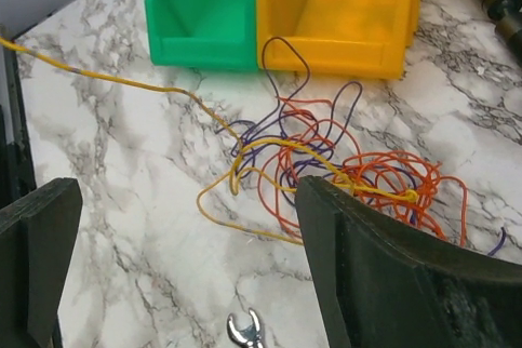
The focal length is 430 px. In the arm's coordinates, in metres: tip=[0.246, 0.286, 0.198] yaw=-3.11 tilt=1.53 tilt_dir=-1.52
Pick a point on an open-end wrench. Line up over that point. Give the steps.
Open-end wrench: pixel (249, 338)
Spot straight below the gripper: (293, 315)
Offset right in the image ≈ -0.031 m
Offset up in the image ≈ -0.012 m
Image right, in the arm's axes = (cos(yaw), sin(yaw)) = (cos(-3.11), sin(-3.11)) = (-1.000, -0.032)
Image up, in the arm's axes = (-sin(yaw), cos(yaw)) = (0.032, -1.000)
Move = offset right * image right + offset up * image up = -0.031 * (-1.000, -0.032) + (-0.012) * (0.032, -1.000) = (0.031, 0.013) m
Target = tip + move = (0.246, 0.286) + (0.031, 0.013) = (0.277, 0.299) m
Length of the move = sqrt(0.031^2 + 0.013^2) = 0.034 m
Lined up before moving (within 0.02 m)? 0.034 >= 0.02, so no
